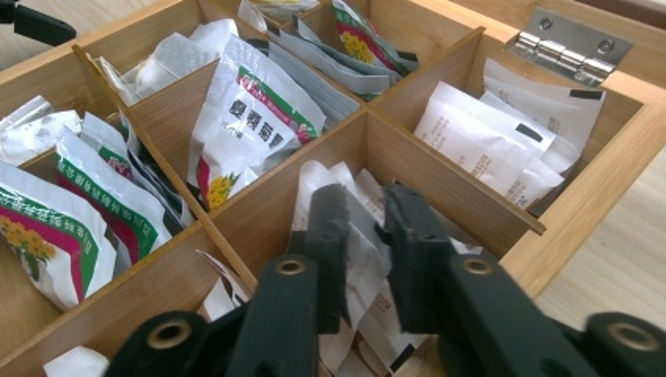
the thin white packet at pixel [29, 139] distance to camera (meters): 0.14
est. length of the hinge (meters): 0.04
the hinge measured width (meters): 0.02
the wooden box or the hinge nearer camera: hinge
